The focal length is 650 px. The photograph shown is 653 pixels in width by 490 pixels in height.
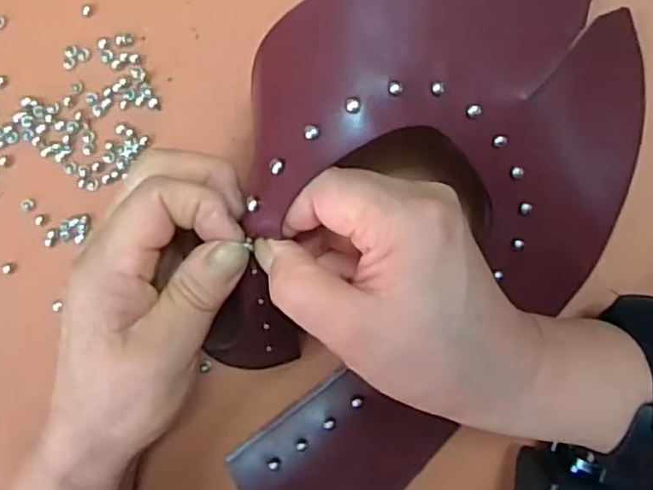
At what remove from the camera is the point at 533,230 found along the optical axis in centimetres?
27.2

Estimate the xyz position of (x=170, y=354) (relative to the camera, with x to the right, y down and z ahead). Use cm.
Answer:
(-5.5, 3.8, 23.5)

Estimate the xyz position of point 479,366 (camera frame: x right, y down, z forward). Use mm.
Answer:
(52, 41, 220)

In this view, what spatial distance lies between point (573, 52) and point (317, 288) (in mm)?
141

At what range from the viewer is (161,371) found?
0.766ft

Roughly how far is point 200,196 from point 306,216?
0.044m

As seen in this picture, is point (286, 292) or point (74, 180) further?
point (74, 180)

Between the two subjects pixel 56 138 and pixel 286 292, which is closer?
pixel 286 292

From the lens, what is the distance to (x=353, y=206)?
0.217 meters

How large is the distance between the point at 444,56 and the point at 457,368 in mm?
114

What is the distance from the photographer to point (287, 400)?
0.312 meters

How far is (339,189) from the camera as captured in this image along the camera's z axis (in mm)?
219

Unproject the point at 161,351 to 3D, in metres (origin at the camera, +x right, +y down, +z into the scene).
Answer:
(-0.058, 0.037, 0.233)

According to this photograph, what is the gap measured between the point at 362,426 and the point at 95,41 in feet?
0.720

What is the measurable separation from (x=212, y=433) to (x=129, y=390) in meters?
0.100

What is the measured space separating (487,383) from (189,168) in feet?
0.452

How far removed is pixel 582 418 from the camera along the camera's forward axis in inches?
9.04

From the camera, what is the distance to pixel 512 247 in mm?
275

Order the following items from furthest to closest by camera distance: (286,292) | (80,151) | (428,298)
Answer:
(80,151) > (286,292) > (428,298)

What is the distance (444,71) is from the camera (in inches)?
9.35

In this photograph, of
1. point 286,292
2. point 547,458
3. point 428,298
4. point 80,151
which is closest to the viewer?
point 428,298

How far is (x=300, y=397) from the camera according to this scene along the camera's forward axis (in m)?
0.308

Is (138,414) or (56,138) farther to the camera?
(56,138)
